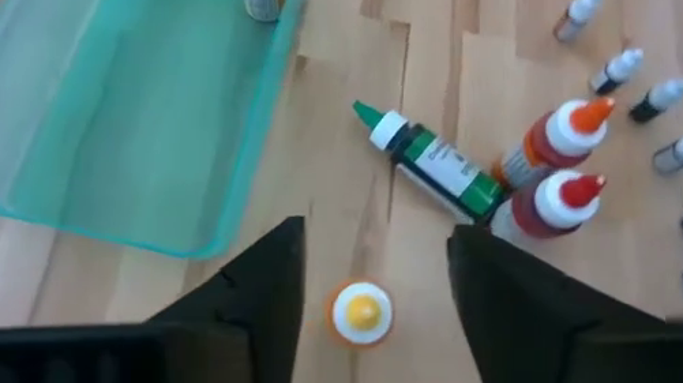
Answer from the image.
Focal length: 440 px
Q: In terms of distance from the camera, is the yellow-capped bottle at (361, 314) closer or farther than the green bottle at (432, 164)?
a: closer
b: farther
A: a
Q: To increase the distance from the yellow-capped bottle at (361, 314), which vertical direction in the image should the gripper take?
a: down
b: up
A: b
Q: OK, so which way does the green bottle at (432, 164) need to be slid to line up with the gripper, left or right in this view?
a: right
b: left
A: b
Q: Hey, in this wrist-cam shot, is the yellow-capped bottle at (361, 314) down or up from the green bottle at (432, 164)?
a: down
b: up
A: a
